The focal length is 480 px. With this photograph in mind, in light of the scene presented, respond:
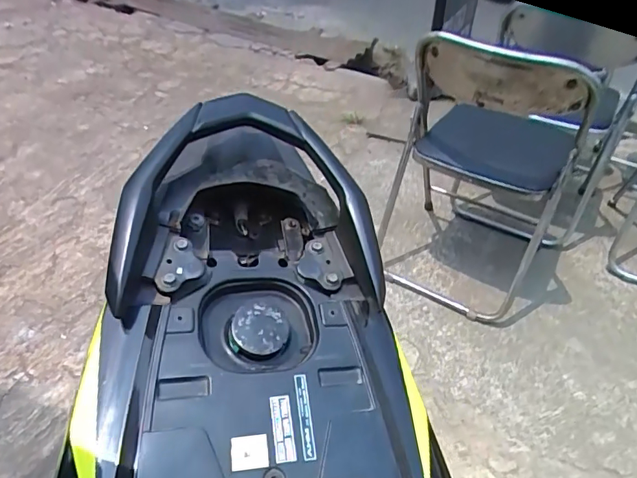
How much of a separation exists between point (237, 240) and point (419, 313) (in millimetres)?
913

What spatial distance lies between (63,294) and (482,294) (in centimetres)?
122.1

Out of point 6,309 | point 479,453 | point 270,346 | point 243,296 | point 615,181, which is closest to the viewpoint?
point 270,346

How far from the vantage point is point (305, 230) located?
0.60m

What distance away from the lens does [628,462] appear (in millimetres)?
1105

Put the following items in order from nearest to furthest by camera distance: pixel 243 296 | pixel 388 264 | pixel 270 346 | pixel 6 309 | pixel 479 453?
pixel 270 346 < pixel 243 296 < pixel 479 453 < pixel 6 309 < pixel 388 264

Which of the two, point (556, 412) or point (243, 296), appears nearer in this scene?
point (243, 296)

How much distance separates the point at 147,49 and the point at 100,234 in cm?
152.3

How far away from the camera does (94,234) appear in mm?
1497

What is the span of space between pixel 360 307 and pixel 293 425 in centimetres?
14.9

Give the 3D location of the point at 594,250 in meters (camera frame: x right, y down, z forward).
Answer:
(0.944, 0.039, 1.645)

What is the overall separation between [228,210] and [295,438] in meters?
0.29

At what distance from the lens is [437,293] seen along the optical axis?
145.9 centimetres

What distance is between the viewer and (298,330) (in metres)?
0.48

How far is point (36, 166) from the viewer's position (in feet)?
5.58

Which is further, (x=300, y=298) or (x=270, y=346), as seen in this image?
(x=300, y=298)

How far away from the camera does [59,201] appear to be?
5.293 feet

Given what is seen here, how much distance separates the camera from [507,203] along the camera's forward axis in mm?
1798

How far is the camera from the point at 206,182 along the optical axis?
1.796 ft

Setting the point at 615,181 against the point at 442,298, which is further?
the point at 615,181

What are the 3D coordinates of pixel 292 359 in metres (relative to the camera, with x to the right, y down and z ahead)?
(-0.025, 0.116, 0.466)

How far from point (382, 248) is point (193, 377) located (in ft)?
4.06

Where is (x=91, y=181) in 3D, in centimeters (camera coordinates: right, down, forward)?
(-81.1, -20.7, 172.0)
